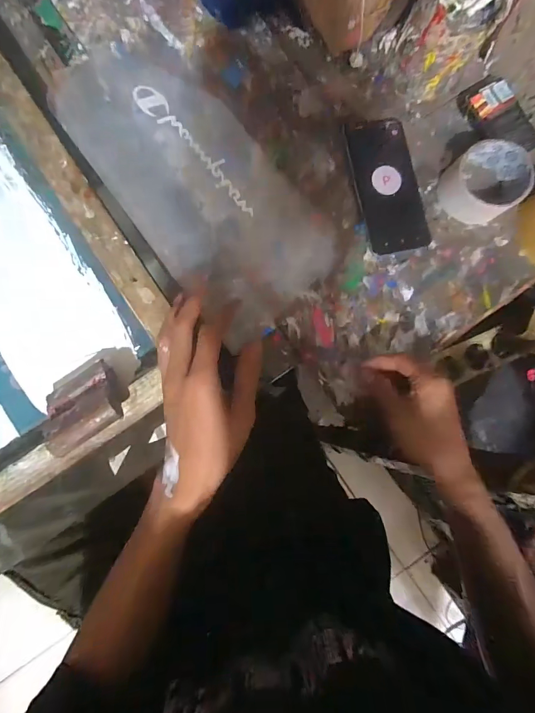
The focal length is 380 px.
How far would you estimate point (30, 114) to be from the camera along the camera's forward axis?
1.249 ft

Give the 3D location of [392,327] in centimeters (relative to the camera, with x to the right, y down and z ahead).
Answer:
(14.4, -3.8, 45.7)

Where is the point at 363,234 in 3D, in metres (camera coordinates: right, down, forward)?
(0.112, -0.148, 0.456)

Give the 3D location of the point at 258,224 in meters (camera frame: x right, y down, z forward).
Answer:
(-0.012, -0.160, 0.446)

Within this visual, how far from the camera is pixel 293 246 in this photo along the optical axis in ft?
1.480

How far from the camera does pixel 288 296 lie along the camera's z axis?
1.455ft

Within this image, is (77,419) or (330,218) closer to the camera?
(77,419)

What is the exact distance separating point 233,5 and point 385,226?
32.4 centimetres

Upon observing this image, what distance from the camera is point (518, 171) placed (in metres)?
0.446

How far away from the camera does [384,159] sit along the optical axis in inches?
17.64

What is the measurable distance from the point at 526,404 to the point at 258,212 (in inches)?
19.22

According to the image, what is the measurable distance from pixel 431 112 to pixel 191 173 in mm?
303

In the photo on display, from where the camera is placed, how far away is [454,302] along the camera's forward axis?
46.4 cm

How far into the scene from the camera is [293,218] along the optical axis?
17.87 inches

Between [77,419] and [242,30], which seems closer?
[77,419]

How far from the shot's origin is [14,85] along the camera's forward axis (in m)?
0.378

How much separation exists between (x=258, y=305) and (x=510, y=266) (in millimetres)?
303

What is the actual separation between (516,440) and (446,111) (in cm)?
47.4

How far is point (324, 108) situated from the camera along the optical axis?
1.460ft

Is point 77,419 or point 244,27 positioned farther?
point 244,27

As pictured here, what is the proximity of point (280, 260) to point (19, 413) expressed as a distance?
1.145ft
